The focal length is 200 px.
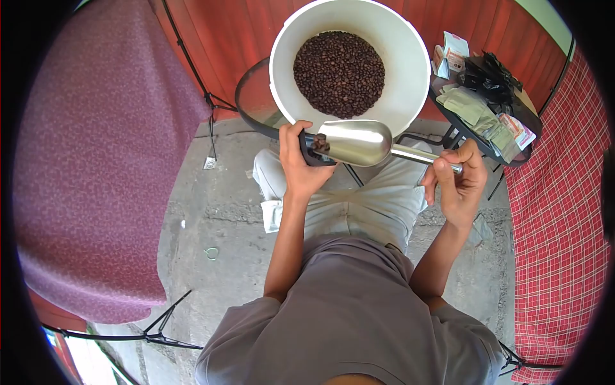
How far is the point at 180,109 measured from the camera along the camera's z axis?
0.85 metres

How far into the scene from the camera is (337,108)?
1.272 ft

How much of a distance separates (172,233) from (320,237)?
1185 millimetres

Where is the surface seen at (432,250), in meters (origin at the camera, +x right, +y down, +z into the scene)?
(0.198, 0.095, 0.279)

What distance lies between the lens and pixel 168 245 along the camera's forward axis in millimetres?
1026

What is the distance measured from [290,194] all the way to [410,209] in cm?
36.1

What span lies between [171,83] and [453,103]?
1.23m

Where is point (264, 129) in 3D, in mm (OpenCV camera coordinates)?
(-125, -162, 466)

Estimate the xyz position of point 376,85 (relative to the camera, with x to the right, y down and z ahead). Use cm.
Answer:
(13.8, -23.8, 37.3)

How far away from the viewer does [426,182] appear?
20.2 cm

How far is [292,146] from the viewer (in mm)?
279

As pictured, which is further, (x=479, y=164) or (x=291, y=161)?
(x=291, y=161)

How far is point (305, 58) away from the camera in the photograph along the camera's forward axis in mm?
366

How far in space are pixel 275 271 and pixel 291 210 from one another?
128mm

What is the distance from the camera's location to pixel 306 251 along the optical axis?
1.340 ft

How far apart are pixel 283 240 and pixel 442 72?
77.1 centimetres

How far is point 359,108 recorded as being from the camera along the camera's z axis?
38.0 cm

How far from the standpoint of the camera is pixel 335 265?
34.7 centimetres

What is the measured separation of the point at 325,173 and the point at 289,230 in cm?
12.0
